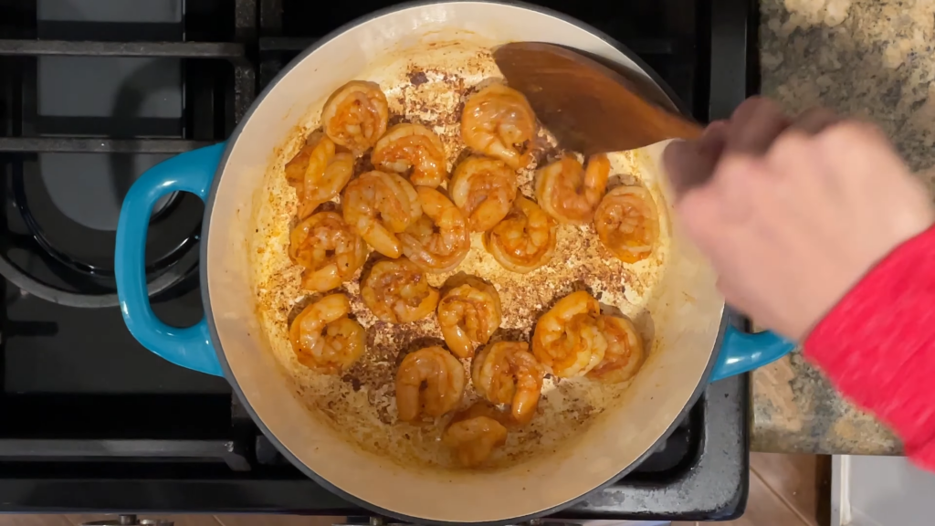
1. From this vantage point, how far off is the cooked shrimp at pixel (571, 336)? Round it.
51 cm
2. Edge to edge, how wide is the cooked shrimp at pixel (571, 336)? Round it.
4 cm
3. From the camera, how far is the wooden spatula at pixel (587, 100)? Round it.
47 cm
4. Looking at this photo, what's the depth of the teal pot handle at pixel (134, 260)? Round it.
42 cm
